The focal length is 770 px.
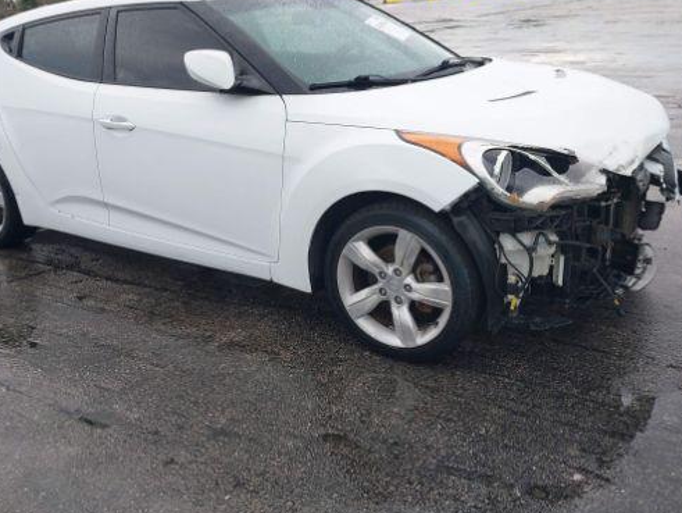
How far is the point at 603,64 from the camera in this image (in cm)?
1397

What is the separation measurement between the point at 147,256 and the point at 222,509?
9.05 ft

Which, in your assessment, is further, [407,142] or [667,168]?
[667,168]

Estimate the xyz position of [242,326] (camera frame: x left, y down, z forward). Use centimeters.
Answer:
(51, 36, 402)

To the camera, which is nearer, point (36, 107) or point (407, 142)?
point (407, 142)

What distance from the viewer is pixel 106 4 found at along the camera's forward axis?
4.33 meters

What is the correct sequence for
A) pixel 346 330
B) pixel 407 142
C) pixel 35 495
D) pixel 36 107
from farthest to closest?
pixel 36 107, pixel 346 330, pixel 407 142, pixel 35 495

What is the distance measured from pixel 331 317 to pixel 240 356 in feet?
1.97

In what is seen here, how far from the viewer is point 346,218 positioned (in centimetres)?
354

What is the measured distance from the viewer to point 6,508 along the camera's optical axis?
264 cm

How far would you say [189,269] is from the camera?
482 cm

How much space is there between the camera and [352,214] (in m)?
3.50

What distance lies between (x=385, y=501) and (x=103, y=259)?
10.1 ft

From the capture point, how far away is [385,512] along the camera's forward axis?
2.60m

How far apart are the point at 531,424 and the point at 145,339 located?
1.93 meters

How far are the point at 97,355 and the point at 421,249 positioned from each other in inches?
65.4

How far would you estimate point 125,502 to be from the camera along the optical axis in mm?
2664

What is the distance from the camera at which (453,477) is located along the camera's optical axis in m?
2.78

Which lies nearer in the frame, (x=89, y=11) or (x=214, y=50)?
(x=214, y=50)

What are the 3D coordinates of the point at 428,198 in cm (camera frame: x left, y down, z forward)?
(-36, -24, 317)

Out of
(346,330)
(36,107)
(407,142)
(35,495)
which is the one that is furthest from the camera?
(36,107)

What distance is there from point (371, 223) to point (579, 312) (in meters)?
1.34

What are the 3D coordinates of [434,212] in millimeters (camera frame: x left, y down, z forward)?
(-387, -186, 3249)
